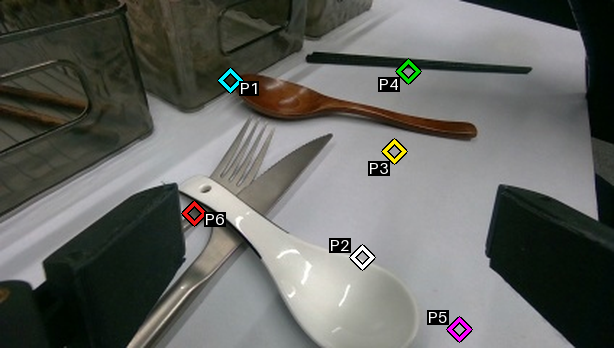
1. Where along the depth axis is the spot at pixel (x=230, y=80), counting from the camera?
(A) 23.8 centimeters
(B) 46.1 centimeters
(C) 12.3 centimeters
(A) 23.8 centimeters
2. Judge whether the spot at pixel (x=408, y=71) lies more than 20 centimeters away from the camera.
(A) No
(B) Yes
(B) Yes
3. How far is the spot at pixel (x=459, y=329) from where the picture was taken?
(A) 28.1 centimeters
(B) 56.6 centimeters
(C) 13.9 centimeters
(C) 13.9 centimeters
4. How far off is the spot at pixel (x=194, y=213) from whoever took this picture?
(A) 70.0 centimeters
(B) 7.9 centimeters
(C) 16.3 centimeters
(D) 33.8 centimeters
(C) 16.3 centimeters
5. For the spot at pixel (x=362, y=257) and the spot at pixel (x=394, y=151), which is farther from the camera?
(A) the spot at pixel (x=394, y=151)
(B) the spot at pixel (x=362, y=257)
(A) the spot at pixel (x=394, y=151)
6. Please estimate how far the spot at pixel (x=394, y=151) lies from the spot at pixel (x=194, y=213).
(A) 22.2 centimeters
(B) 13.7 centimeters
(B) 13.7 centimeters
